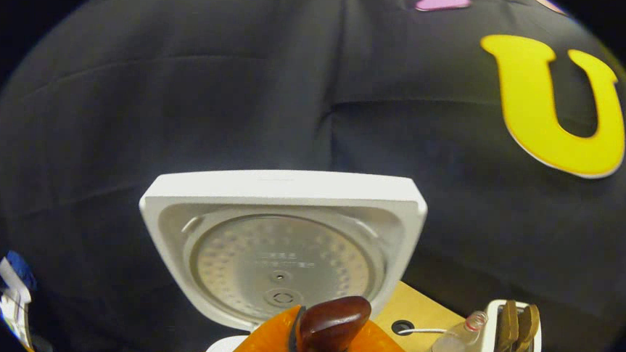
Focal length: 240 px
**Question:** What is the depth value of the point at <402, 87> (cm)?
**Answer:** ~48.8 centimeters

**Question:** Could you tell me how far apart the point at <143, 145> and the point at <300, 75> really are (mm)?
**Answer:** ~558 millimeters

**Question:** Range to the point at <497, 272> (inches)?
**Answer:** ~15.6 inches

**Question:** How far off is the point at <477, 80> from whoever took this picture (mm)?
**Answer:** ~383 millimeters

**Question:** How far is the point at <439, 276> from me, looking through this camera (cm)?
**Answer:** ~49.0 centimeters

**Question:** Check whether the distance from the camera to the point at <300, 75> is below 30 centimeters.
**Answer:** no

